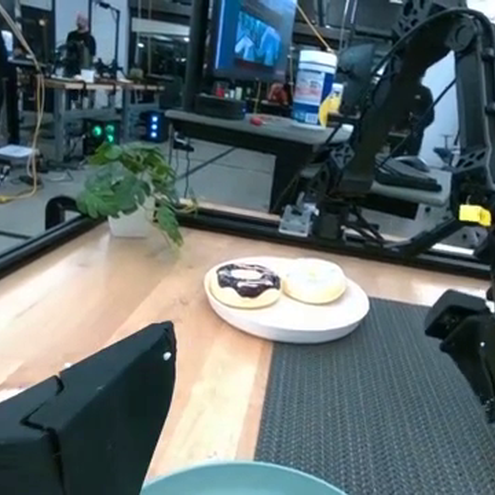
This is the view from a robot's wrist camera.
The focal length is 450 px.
Counting only the direction the gripper points, the white donut at <314, 283> is ahead of the jaw tips by 389 millimetres.
To be aimed dead at the teal plate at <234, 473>, I should move in my camera view down.
In this image, the teal plate sits on the gripper's left.
Measured along the approach axis, the fingertips are short of the teal plate by 119 millimetres.
